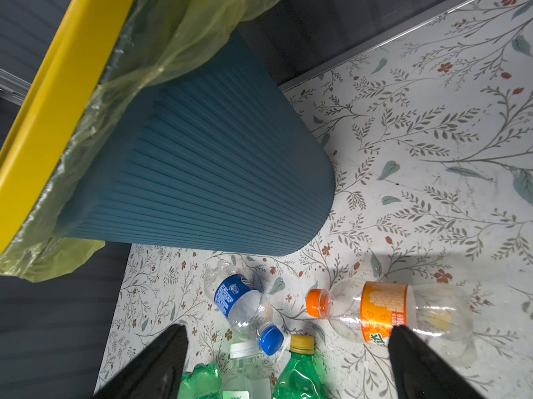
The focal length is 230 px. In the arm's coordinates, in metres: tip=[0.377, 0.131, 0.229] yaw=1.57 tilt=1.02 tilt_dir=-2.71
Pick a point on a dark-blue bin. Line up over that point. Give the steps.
Dark-blue bin: pixel (210, 171)
Going straight down, the gripper lands at: (396, 322)
Gap right in the image ≈ -0.070 m
Gap up in the image ≈ 0.100 m
Image right, in the arm's axes = (cos(yaw), sin(yaw)) = (cos(1.57), sin(1.57)) = (0.001, 1.000)
Image up, in the arm's axes = (-sin(yaw), cos(yaw)) = (-1.000, 0.001)
Move = gap right × image right + gap up × image up = -0.070 × (0.001, 1.000) + 0.100 × (-1.000, 0.001) = (-0.100, -0.070) m
New position = tip + move = (0.377, 0.131) + (-0.100, -0.070) = (0.277, 0.061) m
Distance to move = √((-0.100)² + (-0.070)²) = 0.122 m
Lined up before the move (within 0.02 m)? 0.122 ≥ 0.02, so no
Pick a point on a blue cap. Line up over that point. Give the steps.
Blue cap: pixel (271, 340)
Going straight down, the gripper lands at: (396, 322)
Gap right in the image ≈ -0.146 m
Gap up in the image ≈ -0.019 m
Image right, in the arm's axes = (cos(yaw), sin(yaw)) = (cos(1.57), sin(1.57)) = (0.001, 1.000)
Image up, in the arm's axes = (-sin(yaw), cos(yaw)) = (-1.000, 0.001)
Move = gap right × image right + gap up × image up = -0.146 × (0.001, 1.000) + (-0.019) × (-1.000, 0.001) = (0.019, -0.146) m
New position = tip + move = (0.377, 0.131) + (0.019, -0.146) = (0.396, -0.015) m
Distance to move = √(0.019² + (-0.146)²) = 0.147 m
Lined up before the move (within 0.02 m)? 0.147 ≥ 0.02, so no
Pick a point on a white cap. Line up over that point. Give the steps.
White cap: pixel (245, 349)
Going straight down, the gripper lands at: (396, 322)
Gap right in the image ≈ -0.196 m
Gap up in the image ≈ -0.031 m
Image right, in the arm's axes = (cos(yaw), sin(yaw)) = (cos(1.57), sin(1.57)) = (0.001, 1.000)
Image up, in the arm's axes = (-sin(yaw), cos(yaw)) = (-1.000, 0.001)
Move = gap right × image right + gap up × image up = -0.196 × (0.001, 1.000) + (-0.031) × (-1.000, 0.001) = (0.031, -0.196) m
New position = tip + move = (0.377, 0.131) + (0.031, -0.196) = (0.408, -0.065) m
Distance to move = √(0.031² + (-0.196)²) = 0.198 m
Lined up before the move (within 0.02 m)? 0.198 ≥ 0.02, so no
